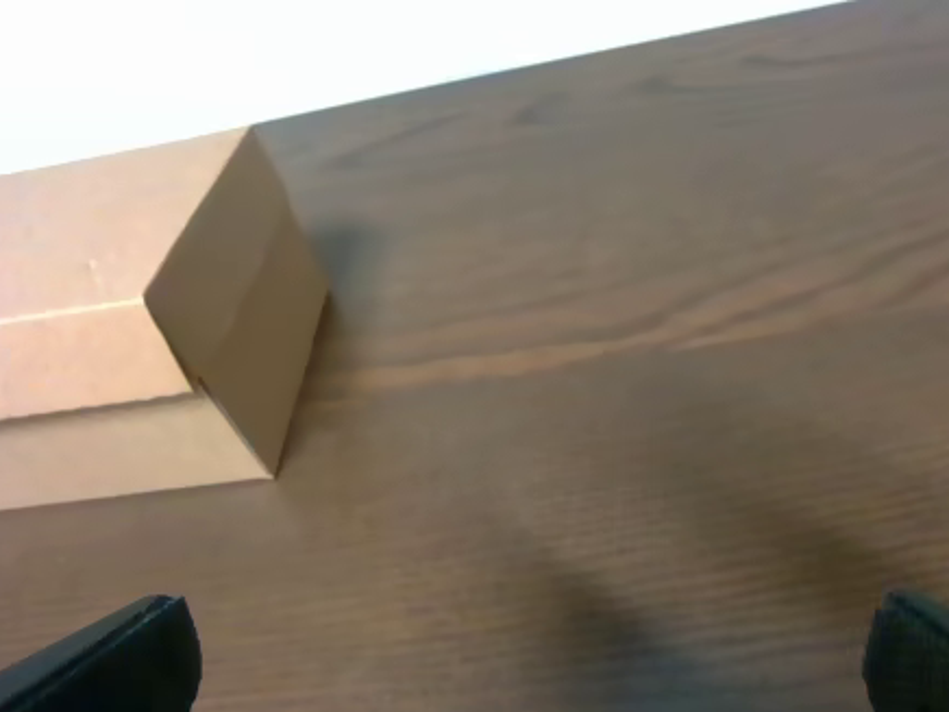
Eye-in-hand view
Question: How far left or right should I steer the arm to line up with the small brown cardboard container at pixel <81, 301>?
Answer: Roughly 15.2 cm to the left for the small brown cardboard container at pixel <81, 301>.

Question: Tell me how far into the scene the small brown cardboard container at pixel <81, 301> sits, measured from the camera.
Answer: The depth is 23.7 cm.

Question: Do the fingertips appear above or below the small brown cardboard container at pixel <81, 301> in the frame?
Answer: In the frame, the fingertips are below the small brown cardboard container at pixel <81, 301>.

